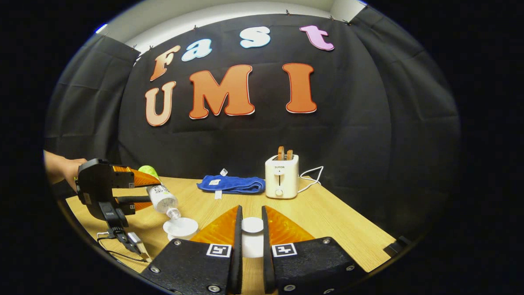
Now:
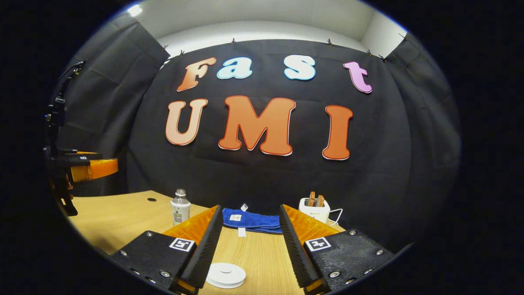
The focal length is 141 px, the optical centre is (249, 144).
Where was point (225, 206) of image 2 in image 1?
[207, 173]
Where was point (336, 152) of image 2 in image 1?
[301, 106]
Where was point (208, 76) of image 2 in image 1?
[174, 62]
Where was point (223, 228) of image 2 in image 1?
[202, 193]
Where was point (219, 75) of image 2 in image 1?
[183, 58]
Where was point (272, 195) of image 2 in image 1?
[245, 155]
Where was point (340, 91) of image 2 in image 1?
[297, 50]
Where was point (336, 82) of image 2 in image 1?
[292, 43]
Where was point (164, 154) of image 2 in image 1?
[148, 138]
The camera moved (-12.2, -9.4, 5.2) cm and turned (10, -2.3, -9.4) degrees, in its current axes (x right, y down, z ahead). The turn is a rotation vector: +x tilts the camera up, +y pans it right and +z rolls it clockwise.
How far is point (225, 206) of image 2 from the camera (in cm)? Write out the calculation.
Same point in image 1: (207, 173)
Lens distortion: too large to triangulate
Depth ≈ 68.5 cm
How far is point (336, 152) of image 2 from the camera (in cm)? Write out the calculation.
Same point in image 1: (301, 106)
Lens distortion: too large to triangulate
Depth ≈ 57.1 cm
